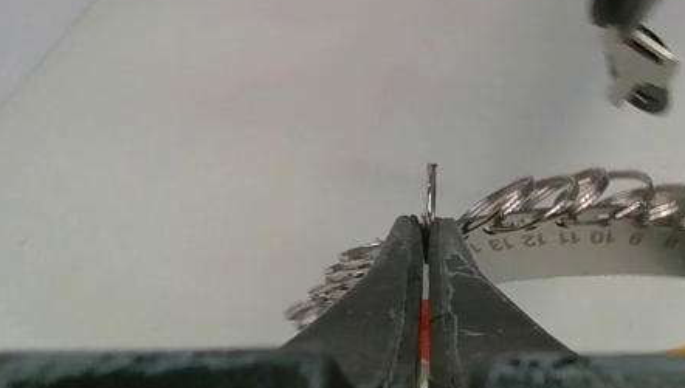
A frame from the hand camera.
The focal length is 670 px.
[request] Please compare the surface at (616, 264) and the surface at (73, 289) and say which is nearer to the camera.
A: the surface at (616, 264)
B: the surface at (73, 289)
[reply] A: the surface at (616, 264)
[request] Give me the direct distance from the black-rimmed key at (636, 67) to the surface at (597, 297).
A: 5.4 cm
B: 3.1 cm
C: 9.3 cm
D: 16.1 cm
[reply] D: 16.1 cm
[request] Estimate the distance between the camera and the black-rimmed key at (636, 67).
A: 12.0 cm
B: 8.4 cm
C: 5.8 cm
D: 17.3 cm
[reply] D: 17.3 cm
